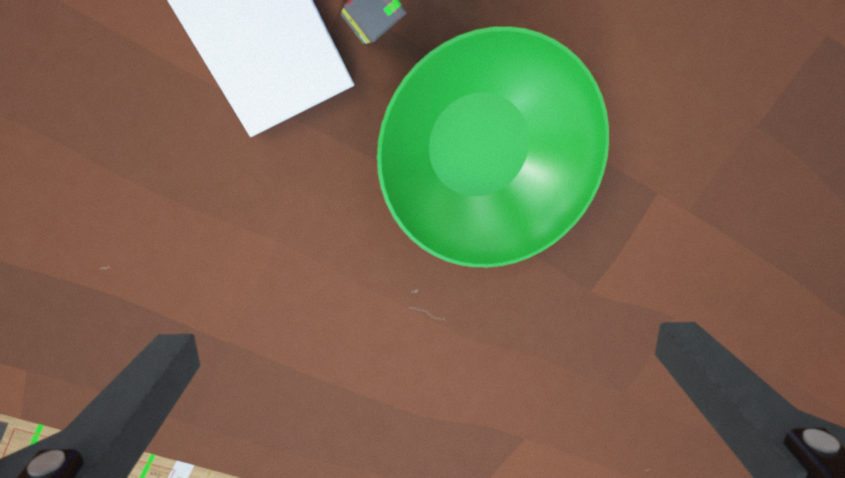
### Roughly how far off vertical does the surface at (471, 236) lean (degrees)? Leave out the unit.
45

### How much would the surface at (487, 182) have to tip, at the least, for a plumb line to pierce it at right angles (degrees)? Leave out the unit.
0

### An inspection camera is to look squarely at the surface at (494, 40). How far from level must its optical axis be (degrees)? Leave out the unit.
35

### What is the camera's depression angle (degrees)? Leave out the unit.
67

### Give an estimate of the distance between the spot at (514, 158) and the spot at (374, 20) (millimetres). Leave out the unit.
103

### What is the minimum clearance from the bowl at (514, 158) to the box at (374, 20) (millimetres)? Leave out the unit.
17

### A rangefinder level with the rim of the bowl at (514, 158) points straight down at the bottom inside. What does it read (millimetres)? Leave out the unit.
26

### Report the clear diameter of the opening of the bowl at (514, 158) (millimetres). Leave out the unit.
98

